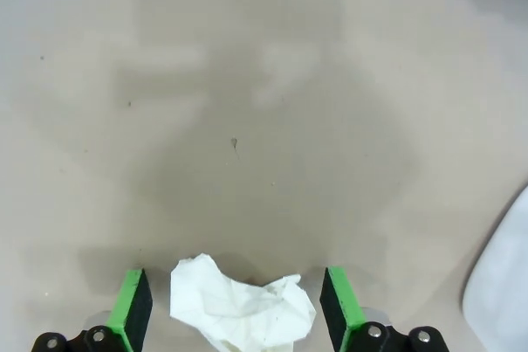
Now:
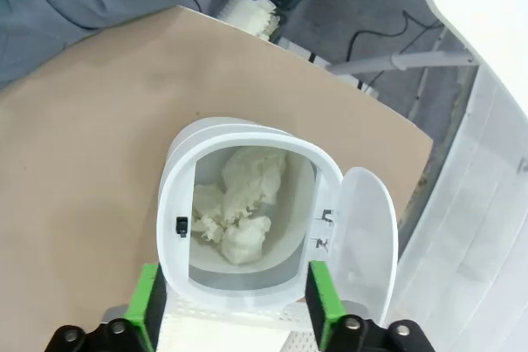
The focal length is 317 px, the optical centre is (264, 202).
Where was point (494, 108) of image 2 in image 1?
out of view
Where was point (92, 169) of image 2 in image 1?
[405, 194]
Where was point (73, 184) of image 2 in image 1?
[352, 215]
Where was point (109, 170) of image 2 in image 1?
[431, 207]
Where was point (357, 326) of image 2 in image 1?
on the gripper
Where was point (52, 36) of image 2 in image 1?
out of view
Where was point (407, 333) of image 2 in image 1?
on the gripper
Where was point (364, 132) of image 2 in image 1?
out of view
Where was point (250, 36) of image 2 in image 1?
out of view
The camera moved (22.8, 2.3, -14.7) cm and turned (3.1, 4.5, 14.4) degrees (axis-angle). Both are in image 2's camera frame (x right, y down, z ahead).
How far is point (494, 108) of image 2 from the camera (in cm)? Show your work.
Match in image 1: out of view, so can't triangulate
Depth by eye ≈ 122.3 cm
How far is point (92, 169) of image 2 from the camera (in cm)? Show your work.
Match in image 1: (405, 194)
Lens distortion: too large to triangulate
Depth by eye ≈ 29.0 cm
